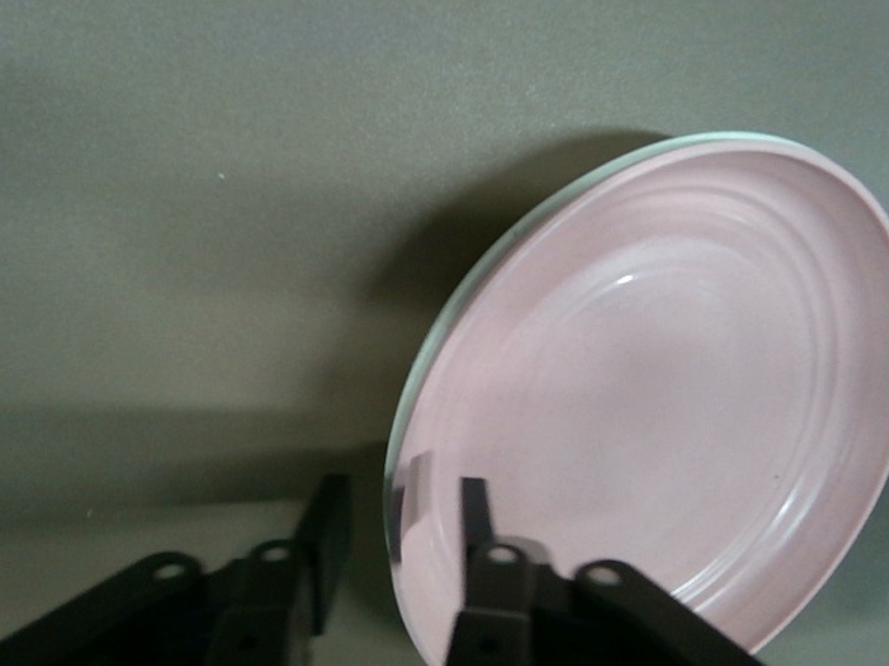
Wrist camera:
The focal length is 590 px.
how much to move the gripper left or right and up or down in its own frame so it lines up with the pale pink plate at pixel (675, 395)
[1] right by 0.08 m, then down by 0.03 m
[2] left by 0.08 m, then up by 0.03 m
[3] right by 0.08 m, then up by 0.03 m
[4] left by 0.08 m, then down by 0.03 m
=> [3] right by 0.08 m, then up by 0.03 m
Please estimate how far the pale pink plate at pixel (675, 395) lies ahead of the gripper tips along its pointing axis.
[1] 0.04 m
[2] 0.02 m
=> [2] 0.02 m
